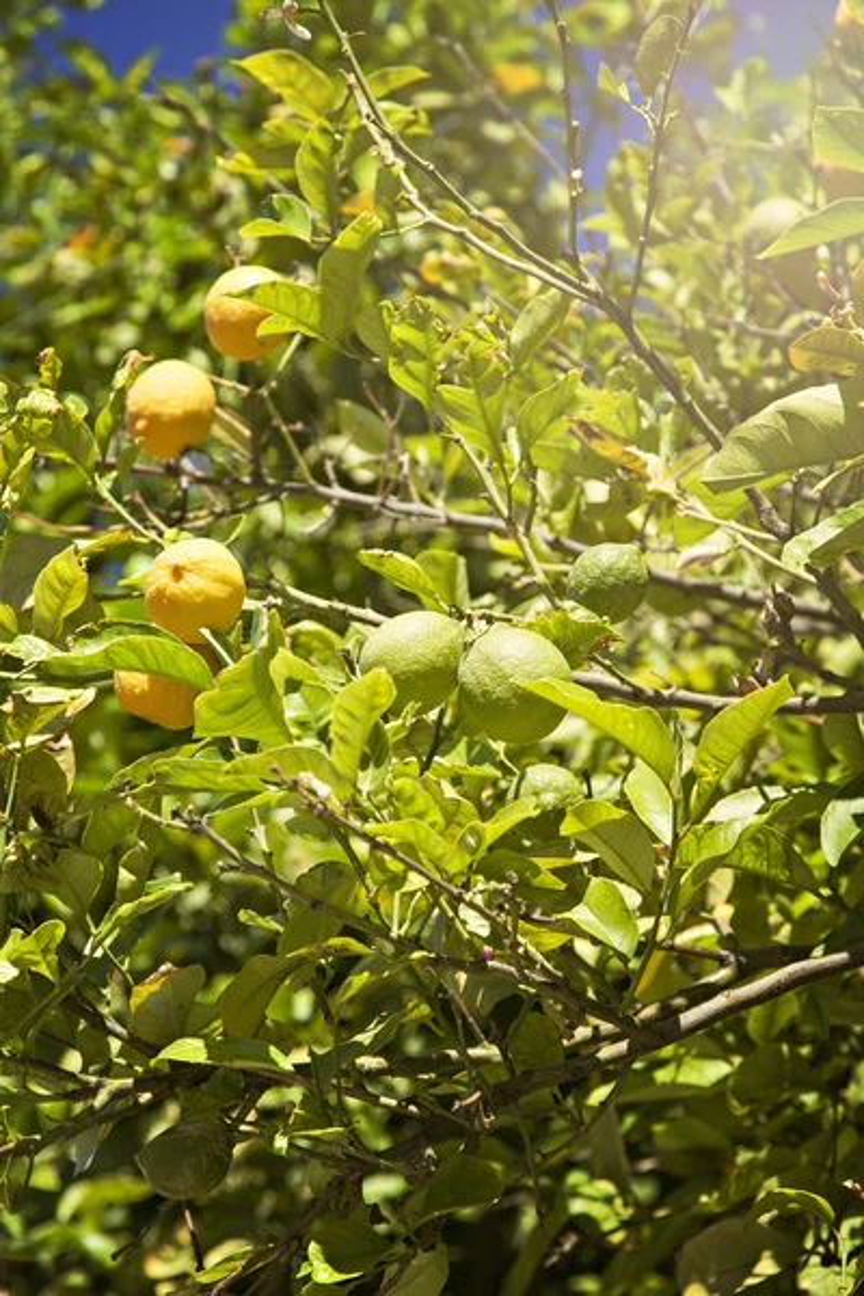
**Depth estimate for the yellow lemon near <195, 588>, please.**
118.4 centimetres

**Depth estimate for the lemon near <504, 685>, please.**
111.0 centimetres

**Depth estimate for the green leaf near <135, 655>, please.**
112.6 centimetres

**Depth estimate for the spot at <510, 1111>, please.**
116.3 centimetres

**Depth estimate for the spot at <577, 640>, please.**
116.9 centimetres

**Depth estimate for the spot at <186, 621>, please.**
119.1 centimetres

